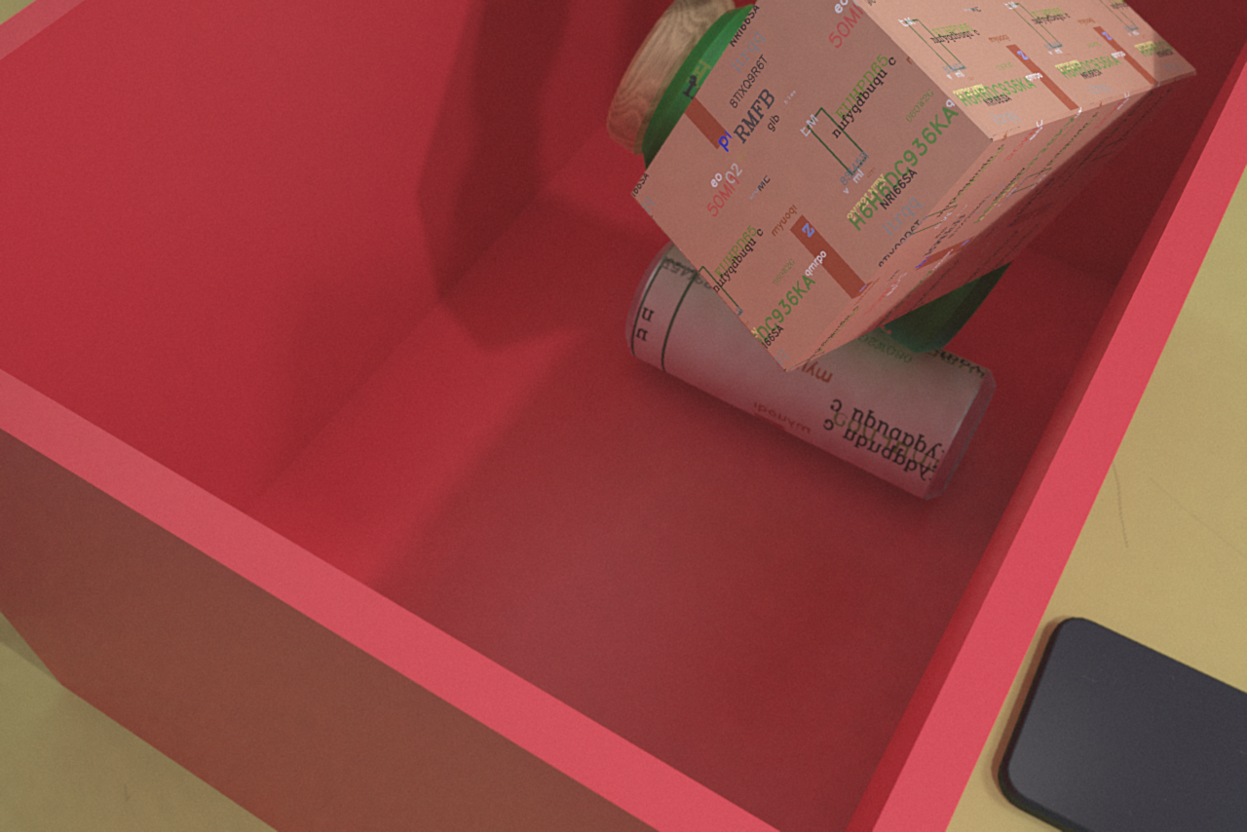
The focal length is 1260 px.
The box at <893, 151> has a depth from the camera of 0.271 metres.
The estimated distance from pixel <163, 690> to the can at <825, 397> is 0.243 metres.
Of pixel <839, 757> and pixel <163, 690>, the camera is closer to pixel <163, 690>.
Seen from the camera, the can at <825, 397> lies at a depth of 0.455 metres.
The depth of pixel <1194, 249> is 0.261 metres.
